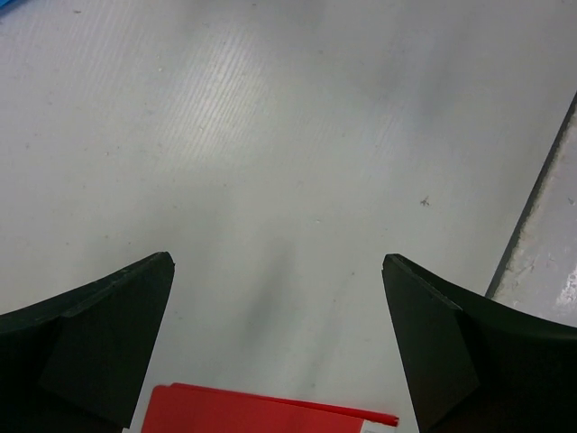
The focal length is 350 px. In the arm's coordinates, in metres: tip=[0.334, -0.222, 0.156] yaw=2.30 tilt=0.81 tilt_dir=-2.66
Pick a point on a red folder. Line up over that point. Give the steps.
Red folder: at (181, 408)
Spot straight below the gripper: (240, 221)
Offset right in the picture ≈ -0.055 m
Offset up in the picture ≈ -0.162 m
Picture right, in the arm's axes = (cos(yaw), sin(yaw)) = (cos(2.30), sin(2.30)) = (-0.666, 0.746)
Picture up, in the arm's axes = (-sin(yaw), cos(yaw)) = (-0.746, -0.666)
Move = offset right × picture right + offset up × picture up = -0.055 × (-0.666, 0.746) + (-0.162) × (-0.746, -0.666) = (0.157, 0.067) m
Goal = tip + move = (0.334, -0.222) + (0.157, 0.067) = (0.491, -0.155) m
Length of the move = √(0.157² + 0.067²) = 0.171 m
Lined up to begin with (within 0.02 m)? 0.171 ≥ 0.02, so no
